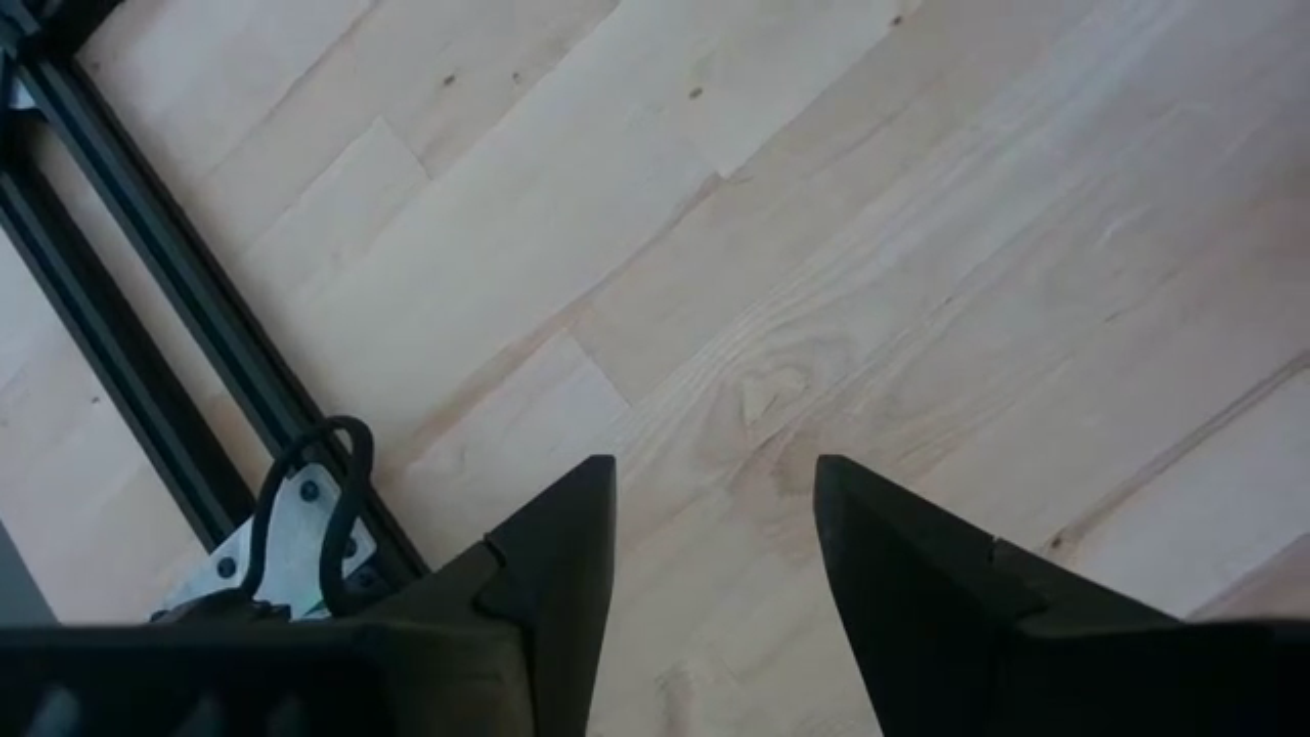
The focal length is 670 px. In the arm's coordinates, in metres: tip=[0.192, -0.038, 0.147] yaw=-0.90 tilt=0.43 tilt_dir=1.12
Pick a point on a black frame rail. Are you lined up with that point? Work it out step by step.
Black frame rail: pixel (52, 95)
Going straight down, the gripper lands at: (766, 435)
Offset right in the image ≈ -0.356 m
Offset up in the image ≈ 0.171 m
Image right, in the arm's axes = (cos(yaw), sin(yaw)) = (cos(-0.90), sin(-0.90)) = (0.622, -0.783)
Image up, in the arm's axes = (-sin(yaw), cos(yaw)) = (0.783, 0.622)
Move = offset right × image right + offset up × image up = -0.356 × (0.622, -0.783) + 0.171 × (0.783, 0.622) = (-0.088, 0.385) m
Goal = tip + move = (0.192, -0.038) + (-0.088, 0.385) = (0.104, 0.347) m
Length of the move = √((-0.088)² + 0.385²) = 0.395 m
Lined up (within 0.02 m)? 0.395 ≥ 0.02, so no
